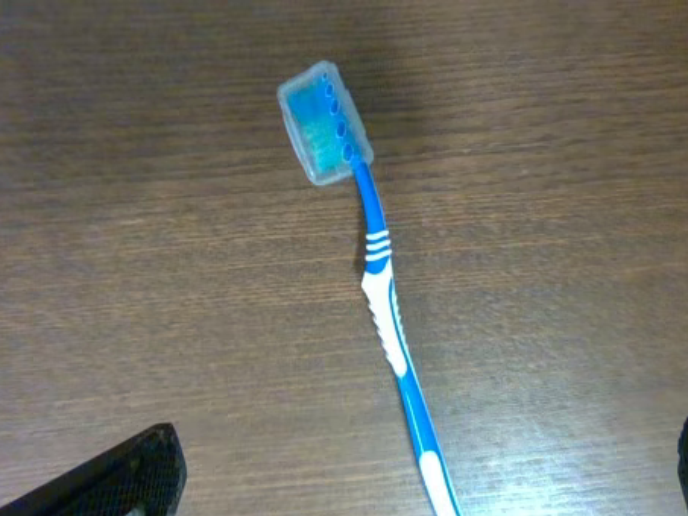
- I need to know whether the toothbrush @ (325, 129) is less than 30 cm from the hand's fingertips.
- yes
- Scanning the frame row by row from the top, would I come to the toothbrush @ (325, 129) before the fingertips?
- yes
